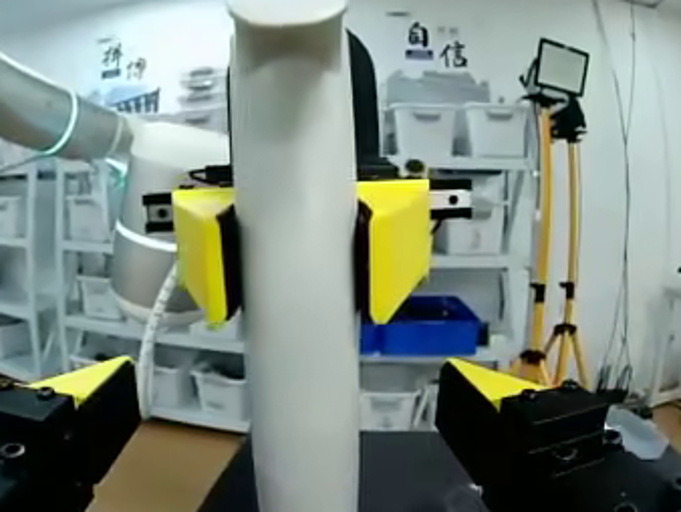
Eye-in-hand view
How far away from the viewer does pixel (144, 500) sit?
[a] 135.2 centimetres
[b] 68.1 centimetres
a
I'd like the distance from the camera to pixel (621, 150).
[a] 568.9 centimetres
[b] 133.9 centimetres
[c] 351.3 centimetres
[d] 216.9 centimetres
d
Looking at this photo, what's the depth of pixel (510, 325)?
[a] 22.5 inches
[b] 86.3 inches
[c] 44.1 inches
b
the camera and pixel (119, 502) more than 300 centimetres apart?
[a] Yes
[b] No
b
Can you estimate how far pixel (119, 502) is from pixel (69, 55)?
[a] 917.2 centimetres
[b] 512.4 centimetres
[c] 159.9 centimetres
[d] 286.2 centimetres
d
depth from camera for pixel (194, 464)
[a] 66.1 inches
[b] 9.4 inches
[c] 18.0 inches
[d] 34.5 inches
a
